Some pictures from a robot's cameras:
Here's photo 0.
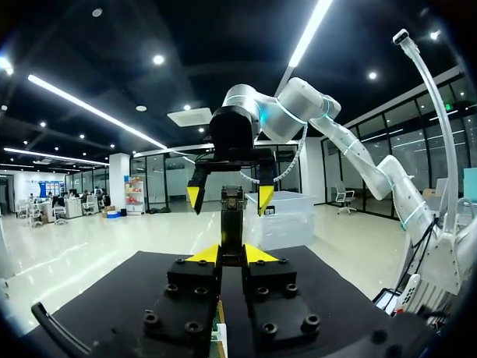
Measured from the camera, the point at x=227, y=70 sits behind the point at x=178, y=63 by 35 cm.
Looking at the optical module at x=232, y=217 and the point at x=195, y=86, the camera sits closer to the optical module at x=232, y=217.
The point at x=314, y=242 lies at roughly 246 cm from the camera.
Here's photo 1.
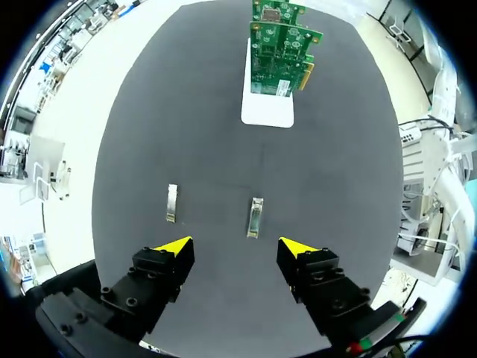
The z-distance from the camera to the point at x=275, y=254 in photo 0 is 55 cm.
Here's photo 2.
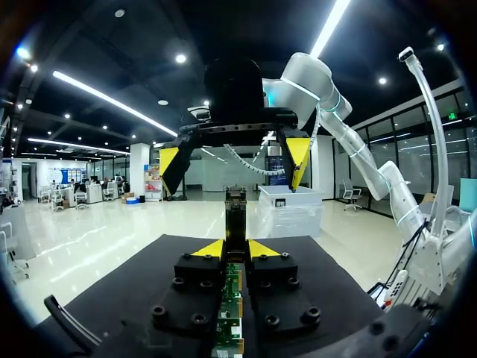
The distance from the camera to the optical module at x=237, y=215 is 11 cm.
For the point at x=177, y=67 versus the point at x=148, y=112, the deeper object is the point at x=148, y=112.
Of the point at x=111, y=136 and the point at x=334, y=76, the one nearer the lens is the point at x=334, y=76.
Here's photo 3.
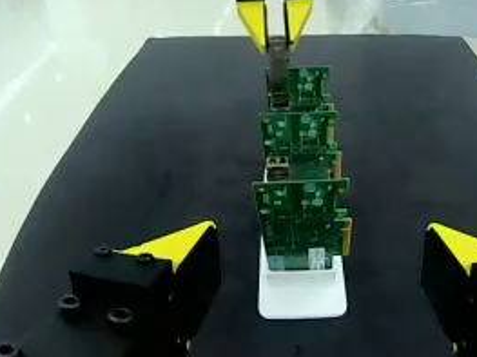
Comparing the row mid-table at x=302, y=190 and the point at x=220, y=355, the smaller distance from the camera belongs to the row mid-table at x=302, y=190.
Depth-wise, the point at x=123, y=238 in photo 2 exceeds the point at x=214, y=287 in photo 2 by 199 cm.
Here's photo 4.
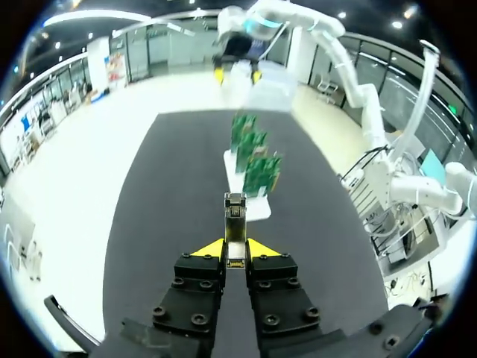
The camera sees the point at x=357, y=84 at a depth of 50 cm.
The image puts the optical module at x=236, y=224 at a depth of 11 cm.
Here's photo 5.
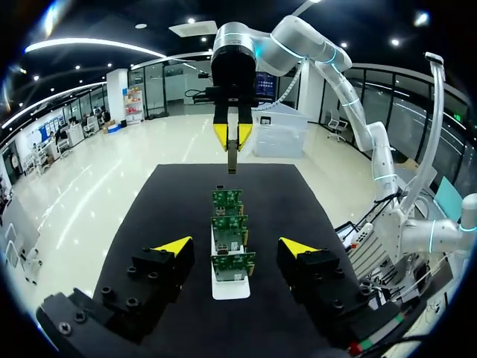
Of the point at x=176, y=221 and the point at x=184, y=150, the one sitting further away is the point at x=184, y=150.
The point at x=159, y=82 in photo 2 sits 216 cm from the camera.
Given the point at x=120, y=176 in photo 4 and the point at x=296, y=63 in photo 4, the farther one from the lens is the point at x=296, y=63 in photo 4.
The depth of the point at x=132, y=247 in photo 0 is 228 cm.
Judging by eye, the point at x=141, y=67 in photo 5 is 382 cm from the camera.
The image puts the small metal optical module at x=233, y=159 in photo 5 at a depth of 23 cm.
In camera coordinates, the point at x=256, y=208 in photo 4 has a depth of 36 cm.
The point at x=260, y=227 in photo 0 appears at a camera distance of 232 cm.
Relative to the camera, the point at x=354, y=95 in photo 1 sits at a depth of 22 cm.
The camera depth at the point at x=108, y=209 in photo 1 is 23 cm.
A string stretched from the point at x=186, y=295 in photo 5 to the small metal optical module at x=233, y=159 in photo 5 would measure 30 cm.
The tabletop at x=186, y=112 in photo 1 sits 23 cm from the camera.
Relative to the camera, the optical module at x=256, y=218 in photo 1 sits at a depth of 22 cm.
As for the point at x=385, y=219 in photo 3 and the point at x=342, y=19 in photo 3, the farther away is the point at x=342, y=19 in photo 3.
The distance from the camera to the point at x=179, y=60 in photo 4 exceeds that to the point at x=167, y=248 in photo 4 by 358 cm.
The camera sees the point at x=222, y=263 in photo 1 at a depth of 21 cm.
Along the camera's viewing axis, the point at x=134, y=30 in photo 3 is 279 cm out.
